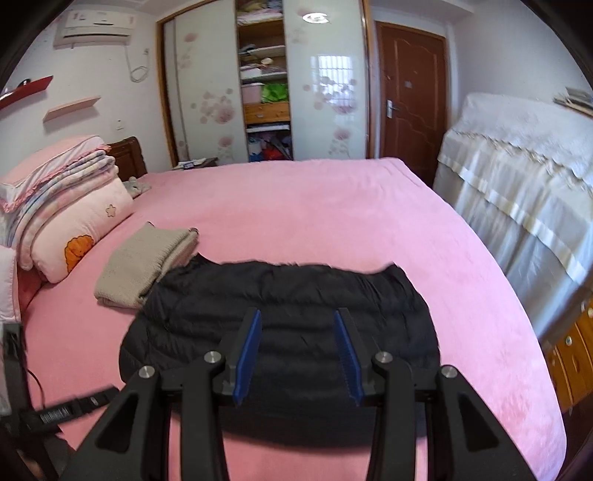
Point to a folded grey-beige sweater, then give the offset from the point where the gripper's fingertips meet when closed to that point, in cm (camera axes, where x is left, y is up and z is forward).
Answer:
(144, 258), offset (40.8, 2.6, 37.3)

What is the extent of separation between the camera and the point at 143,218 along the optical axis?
0.88m

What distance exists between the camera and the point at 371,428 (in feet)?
0.67

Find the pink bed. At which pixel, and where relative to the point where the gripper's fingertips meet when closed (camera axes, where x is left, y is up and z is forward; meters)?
[333, 207], offset (-0.125, 0.205, 0.652)

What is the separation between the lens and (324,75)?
150.9cm

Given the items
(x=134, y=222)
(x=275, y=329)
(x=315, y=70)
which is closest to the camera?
(x=275, y=329)

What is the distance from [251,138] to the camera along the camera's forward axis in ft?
6.76

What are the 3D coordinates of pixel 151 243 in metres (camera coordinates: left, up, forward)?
(0.424, 0.032, 0.560)

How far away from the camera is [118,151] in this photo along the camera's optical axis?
1.22 meters

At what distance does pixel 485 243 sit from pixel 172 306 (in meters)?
1.41

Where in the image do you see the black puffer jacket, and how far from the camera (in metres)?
(285,318), 0.300 metres

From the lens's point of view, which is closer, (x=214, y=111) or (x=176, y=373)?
(x=176, y=373)

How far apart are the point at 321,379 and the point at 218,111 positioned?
231.5 centimetres

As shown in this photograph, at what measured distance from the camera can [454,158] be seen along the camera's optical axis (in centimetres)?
126.3

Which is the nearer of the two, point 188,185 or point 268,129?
point 188,185

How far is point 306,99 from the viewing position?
167.5cm

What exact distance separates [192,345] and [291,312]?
0.15 metres

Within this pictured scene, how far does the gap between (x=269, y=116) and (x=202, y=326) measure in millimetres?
2114

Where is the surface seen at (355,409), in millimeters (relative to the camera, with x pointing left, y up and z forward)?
(-69, -186, 219)

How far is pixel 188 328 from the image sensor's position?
0.982 feet
